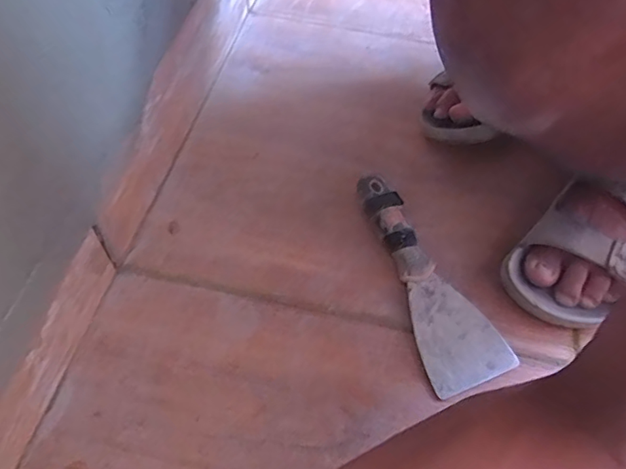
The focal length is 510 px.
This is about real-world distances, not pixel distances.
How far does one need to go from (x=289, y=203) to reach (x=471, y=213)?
17.4 cm

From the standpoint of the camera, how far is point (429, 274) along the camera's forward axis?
1.420 ft

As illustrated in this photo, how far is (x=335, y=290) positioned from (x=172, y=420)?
0.528 feet

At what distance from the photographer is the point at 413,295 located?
16.77 inches

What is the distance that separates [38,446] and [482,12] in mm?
376

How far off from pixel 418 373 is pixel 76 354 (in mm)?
261

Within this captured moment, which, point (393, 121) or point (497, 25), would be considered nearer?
point (497, 25)

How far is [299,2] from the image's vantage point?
0.671 metres

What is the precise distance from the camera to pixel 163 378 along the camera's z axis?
15.03 inches

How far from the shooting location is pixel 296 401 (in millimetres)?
377

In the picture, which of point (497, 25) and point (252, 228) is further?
point (252, 228)

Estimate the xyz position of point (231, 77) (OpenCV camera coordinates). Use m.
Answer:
(-0.092, -0.177, 0.576)

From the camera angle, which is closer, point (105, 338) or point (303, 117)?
point (105, 338)

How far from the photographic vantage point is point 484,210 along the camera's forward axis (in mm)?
491

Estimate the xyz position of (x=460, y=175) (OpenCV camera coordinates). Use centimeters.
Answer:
(15.0, -6.0, 51.7)

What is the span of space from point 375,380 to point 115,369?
0.645ft

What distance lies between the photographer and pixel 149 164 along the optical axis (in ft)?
1.479

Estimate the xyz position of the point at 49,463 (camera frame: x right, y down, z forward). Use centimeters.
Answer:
(-17.8, 15.5, 34.5)

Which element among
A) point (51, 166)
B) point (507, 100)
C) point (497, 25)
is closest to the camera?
point (497, 25)

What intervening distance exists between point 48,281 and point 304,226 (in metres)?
0.215

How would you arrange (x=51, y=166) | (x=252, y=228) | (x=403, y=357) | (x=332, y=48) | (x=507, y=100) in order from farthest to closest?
(x=332, y=48), (x=252, y=228), (x=403, y=357), (x=51, y=166), (x=507, y=100)

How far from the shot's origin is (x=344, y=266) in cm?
44.4

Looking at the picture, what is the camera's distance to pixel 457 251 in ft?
1.512
